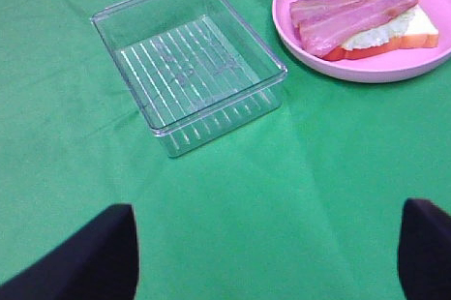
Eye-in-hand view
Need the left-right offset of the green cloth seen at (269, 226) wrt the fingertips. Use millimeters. About 6 mm right, I think.
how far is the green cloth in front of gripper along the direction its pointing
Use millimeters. 227 mm in the pointing direction.
